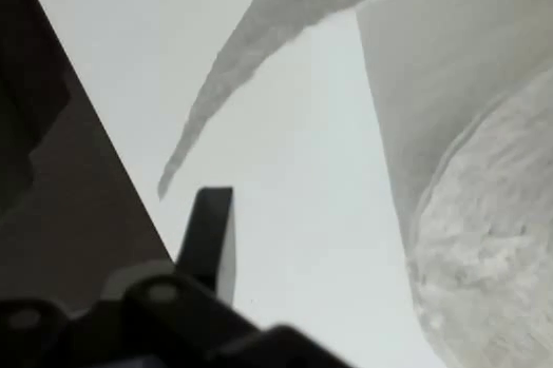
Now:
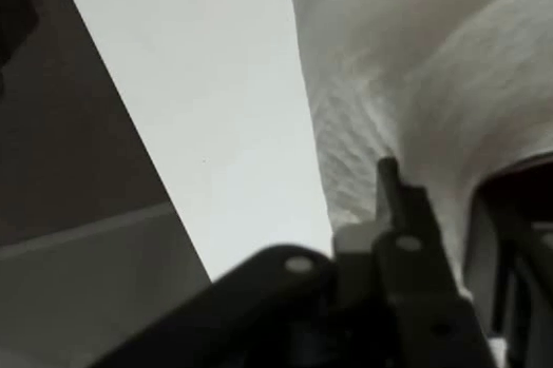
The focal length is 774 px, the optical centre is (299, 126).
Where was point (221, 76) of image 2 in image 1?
[272, 213]
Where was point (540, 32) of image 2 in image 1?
moved
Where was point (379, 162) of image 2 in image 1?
moved
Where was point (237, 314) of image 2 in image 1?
on the gripper
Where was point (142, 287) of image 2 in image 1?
out of view
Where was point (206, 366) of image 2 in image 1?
on the gripper
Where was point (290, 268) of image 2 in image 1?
on the gripper
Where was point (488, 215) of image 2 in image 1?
on the gripper
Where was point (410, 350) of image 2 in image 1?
on the gripper
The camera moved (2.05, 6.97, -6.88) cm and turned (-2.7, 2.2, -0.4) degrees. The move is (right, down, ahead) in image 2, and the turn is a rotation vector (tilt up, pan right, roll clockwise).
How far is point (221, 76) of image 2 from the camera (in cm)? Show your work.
In image 1: (272, 213)
Lens distortion: small
With the camera's turn undone = (272, 213) rotated by (2.7, -2.2, 0.4) degrees = (242, 176)
Shift in y = 176 - 76 = 100 px
Pixels from centre = 176 - 126 = 50 px
Depth = (focal length · move down - pixels from centre · move ahead) / shift = (774 · 6.97 - 50 · (-6.88)) / 100 = (5394.78 - (-344)) / 100 = 5738.78 / 100 = 57.4 cm
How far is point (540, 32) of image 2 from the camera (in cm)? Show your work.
In image 1: it moved, so can't triangulate
Estimated depth ≈ 13.3 cm
